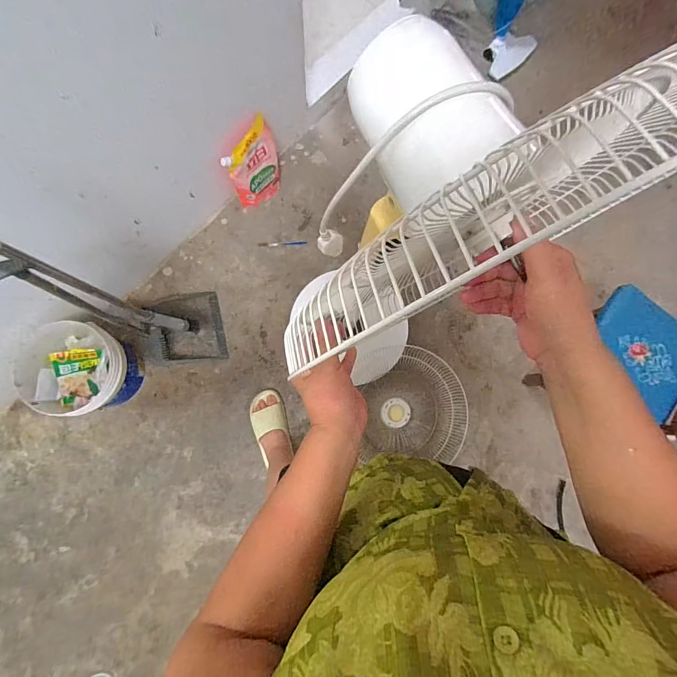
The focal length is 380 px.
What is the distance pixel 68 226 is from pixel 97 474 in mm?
715

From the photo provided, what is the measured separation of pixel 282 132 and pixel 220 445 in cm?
104.6

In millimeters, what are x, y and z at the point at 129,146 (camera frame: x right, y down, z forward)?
(-525, -481, 952)

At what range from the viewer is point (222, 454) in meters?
1.187

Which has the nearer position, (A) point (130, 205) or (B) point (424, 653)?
(B) point (424, 653)

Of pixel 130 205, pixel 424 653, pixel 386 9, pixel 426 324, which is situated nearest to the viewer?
pixel 424 653

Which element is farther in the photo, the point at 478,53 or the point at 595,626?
the point at 478,53

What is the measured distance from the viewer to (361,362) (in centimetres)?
112.0

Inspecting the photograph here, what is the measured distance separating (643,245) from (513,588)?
1.562 metres

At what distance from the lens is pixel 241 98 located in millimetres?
1099

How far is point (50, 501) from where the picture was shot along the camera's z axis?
112.4cm

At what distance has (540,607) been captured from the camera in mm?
210

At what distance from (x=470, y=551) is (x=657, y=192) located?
1.656 metres

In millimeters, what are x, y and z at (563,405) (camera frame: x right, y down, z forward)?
(191, 57, 322)

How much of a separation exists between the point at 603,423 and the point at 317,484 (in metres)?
0.240

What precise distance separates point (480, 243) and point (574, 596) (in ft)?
0.863

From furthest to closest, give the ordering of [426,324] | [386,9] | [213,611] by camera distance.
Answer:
1. [386,9]
2. [426,324]
3. [213,611]

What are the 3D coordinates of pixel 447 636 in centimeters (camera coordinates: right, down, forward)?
(5.8, 15.9, 20.3)

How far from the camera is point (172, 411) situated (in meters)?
1.193

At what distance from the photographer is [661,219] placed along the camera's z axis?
1.354 meters

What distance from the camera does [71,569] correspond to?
1093 millimetres

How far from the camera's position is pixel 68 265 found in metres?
0.980
